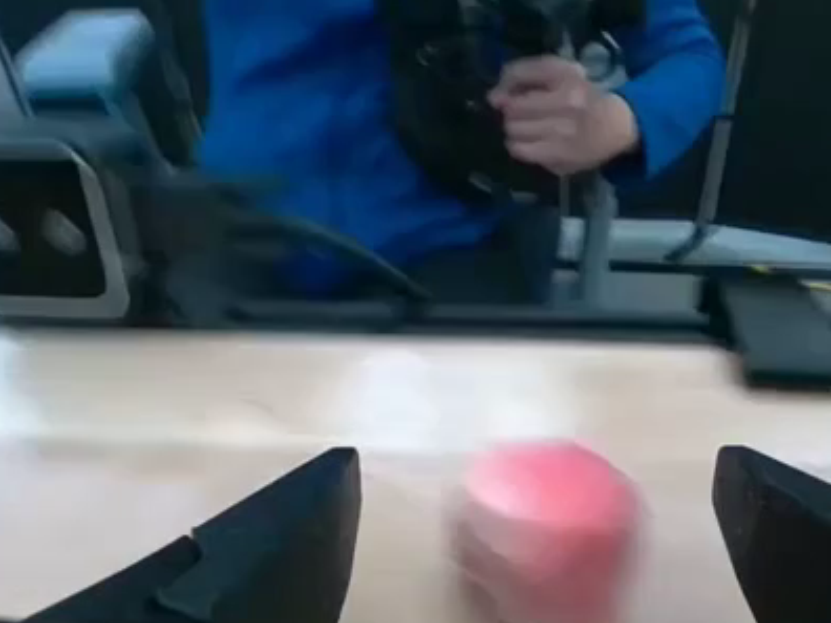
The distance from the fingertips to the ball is 13 millimeters.
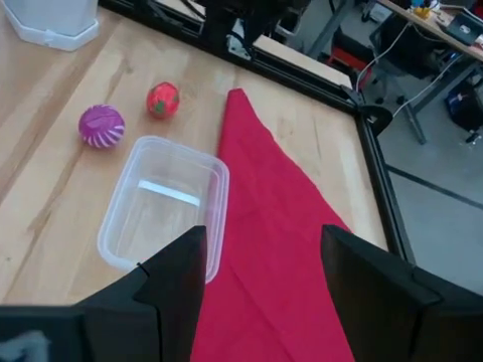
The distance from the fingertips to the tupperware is 312 millimeters.
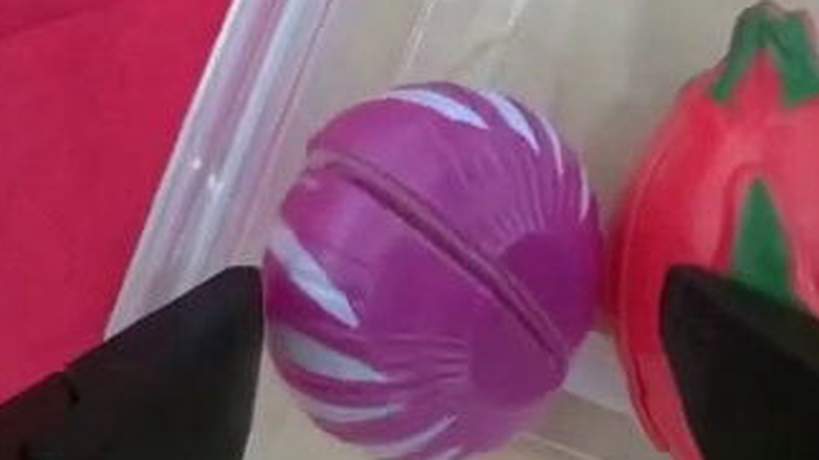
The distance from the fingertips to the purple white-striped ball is 10 millimeters.
